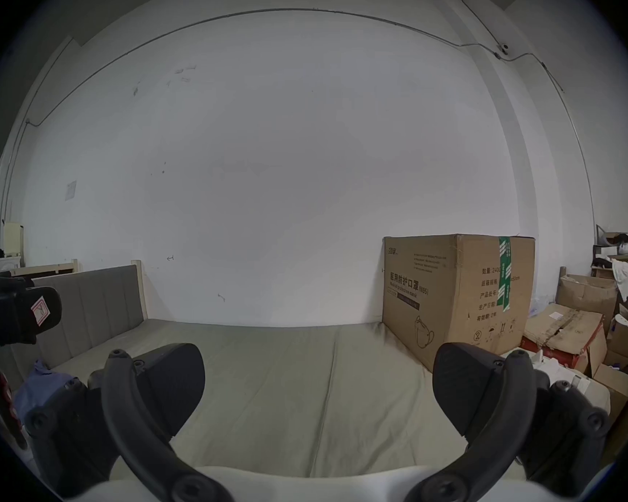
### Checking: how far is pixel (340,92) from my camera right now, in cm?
106.9

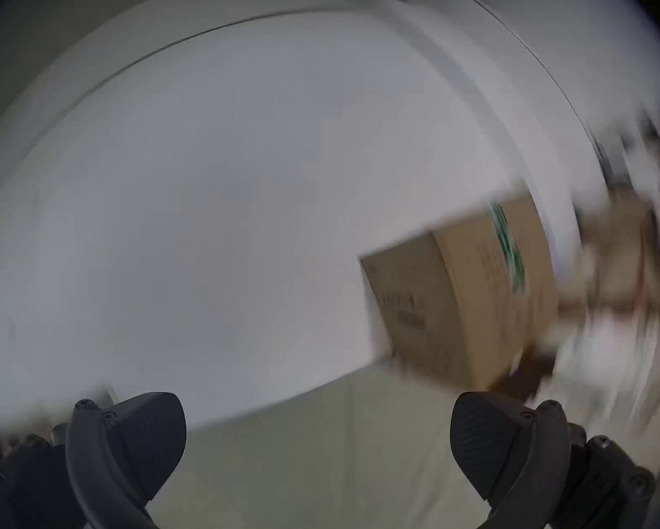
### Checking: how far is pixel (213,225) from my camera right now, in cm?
104.9

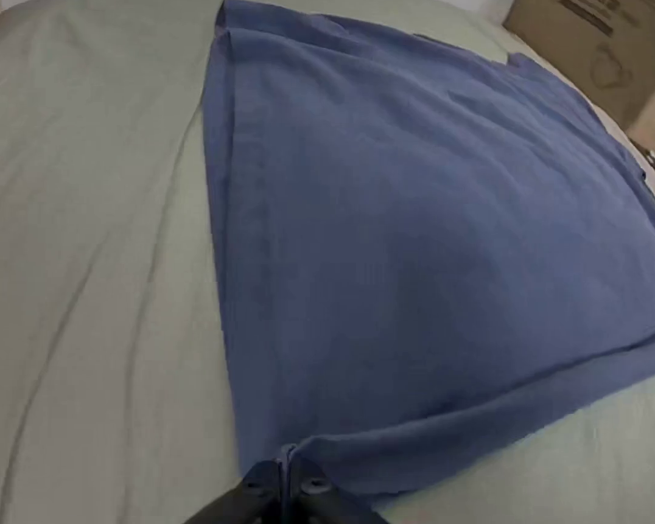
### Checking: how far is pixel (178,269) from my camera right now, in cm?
13.9

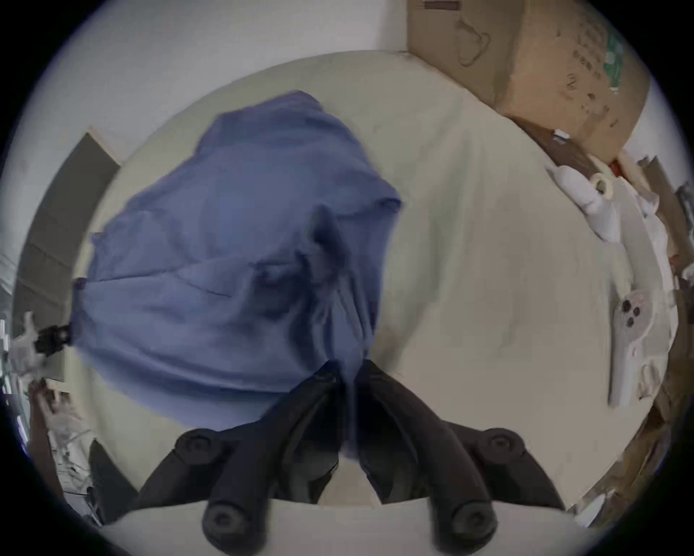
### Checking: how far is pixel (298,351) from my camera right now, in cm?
12.5

